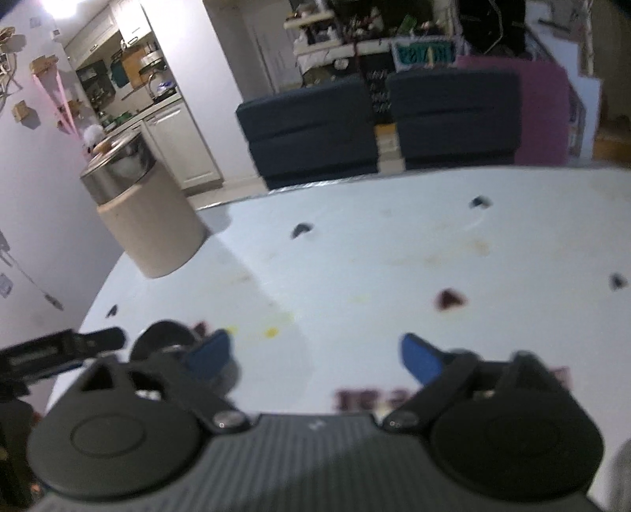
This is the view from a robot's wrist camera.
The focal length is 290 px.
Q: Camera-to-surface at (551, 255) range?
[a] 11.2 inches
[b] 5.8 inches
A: [a] 11.2 inches
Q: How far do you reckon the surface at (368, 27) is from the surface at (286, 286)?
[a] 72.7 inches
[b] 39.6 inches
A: [a] 72.7 inches
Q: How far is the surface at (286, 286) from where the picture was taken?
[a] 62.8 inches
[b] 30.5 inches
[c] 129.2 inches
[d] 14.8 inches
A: [d] 14.8 inches
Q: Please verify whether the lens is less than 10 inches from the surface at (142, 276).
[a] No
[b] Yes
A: [a] No
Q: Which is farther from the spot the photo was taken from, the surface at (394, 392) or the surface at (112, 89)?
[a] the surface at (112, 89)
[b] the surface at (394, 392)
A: [a] the surface at (112, 89)
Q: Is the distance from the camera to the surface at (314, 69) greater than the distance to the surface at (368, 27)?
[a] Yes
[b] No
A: [a] Yes
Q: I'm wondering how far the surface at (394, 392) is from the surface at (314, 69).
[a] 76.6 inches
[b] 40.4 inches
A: [a] 76.6 inches
